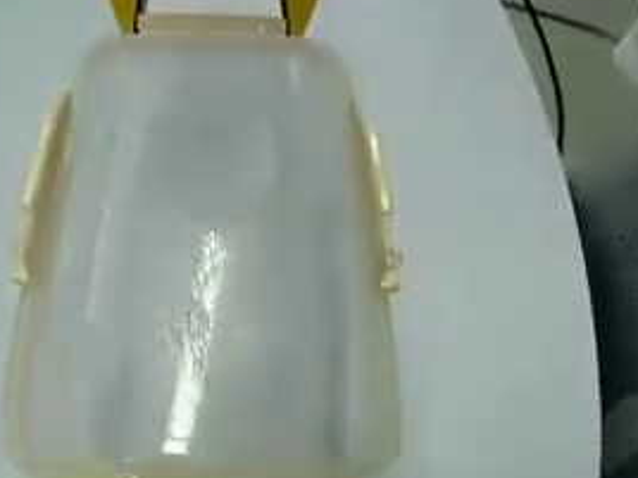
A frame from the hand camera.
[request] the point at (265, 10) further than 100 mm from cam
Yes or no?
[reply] Yes
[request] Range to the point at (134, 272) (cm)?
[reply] 19.6 cm
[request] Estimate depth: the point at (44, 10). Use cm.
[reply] 35.3 cm
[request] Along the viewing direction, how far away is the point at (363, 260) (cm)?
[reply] 22.0 cm
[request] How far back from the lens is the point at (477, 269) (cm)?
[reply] 26.3 cm
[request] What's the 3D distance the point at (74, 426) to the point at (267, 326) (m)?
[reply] 0.086 m
